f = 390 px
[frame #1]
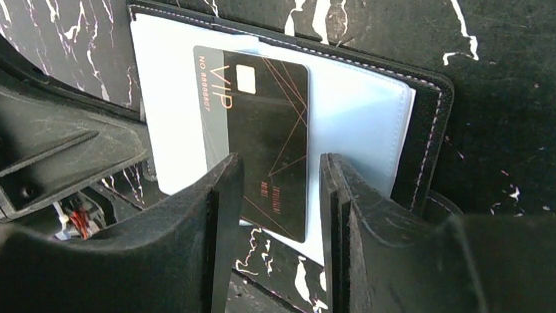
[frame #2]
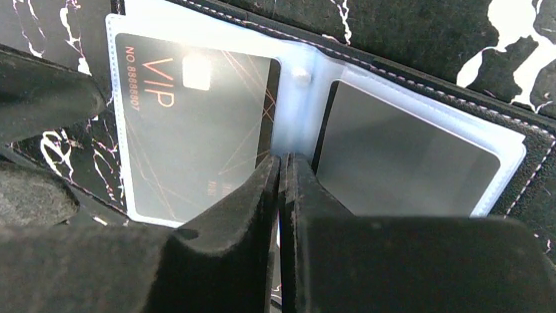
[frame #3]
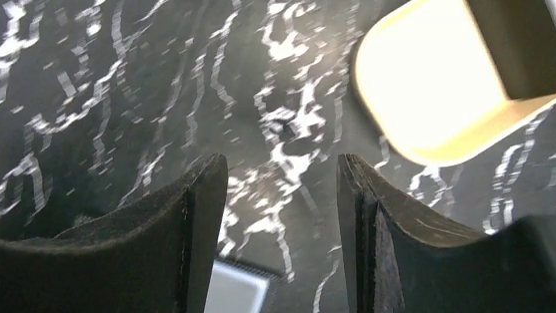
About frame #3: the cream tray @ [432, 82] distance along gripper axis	11 centimeters
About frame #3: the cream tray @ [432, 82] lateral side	right
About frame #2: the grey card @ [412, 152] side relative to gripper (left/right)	right
